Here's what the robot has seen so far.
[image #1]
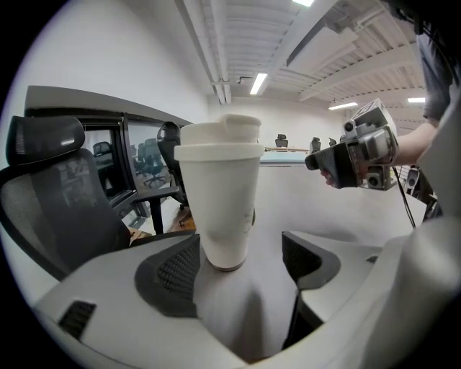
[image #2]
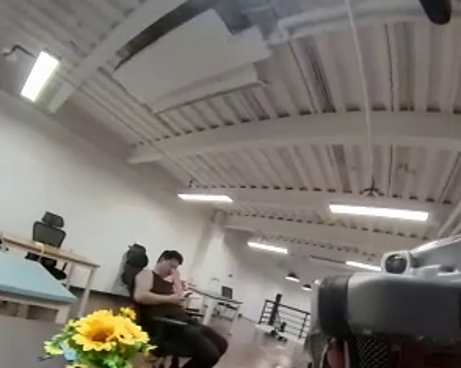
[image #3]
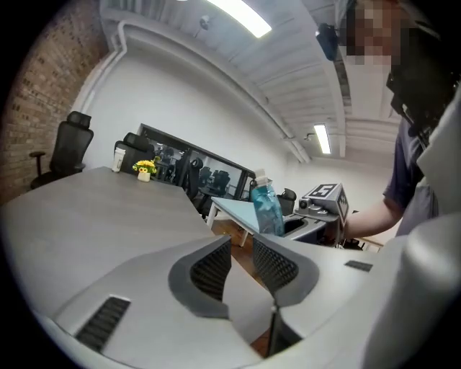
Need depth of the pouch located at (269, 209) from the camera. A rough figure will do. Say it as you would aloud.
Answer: fourteen centimetres
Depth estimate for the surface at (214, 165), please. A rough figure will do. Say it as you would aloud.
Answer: two hundred thirty-eight centimetres
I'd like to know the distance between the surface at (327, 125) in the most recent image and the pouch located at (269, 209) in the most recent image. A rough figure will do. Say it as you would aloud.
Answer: three hundred eleven centimetres
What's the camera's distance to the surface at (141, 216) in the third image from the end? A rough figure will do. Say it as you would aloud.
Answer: one hundred six centimetres
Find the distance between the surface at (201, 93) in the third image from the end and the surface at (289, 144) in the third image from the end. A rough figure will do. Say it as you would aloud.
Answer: three hundred sixty centimetres
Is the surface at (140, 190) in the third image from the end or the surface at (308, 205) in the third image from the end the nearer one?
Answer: the surface at (308, 205) in the third image from the end
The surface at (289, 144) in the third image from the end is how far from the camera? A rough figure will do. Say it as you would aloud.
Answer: four hundred five centimetres
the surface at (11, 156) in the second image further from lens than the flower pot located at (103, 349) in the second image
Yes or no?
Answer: yes
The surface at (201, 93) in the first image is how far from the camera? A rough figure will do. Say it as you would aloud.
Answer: two hundred forty-six centimetres
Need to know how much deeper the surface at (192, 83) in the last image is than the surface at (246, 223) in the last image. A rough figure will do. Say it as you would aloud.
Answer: seventy-three centimetres
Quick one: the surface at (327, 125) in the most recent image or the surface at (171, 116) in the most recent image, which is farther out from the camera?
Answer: the surface at (327, 125) in the most recent image
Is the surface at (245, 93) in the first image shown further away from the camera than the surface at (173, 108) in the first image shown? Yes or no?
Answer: yes
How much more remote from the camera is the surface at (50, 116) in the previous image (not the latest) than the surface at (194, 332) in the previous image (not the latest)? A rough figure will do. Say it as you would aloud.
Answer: one hundred eighty-nine centimetres
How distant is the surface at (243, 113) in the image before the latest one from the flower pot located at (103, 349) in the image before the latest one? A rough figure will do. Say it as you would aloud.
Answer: two hundred eighty centimetres
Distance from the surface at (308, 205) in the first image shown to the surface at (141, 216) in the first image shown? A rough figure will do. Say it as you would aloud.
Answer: one hundred sixty-nine centimetres
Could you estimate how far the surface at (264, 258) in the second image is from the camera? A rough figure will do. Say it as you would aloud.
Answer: five hundred twenty-five centimetres
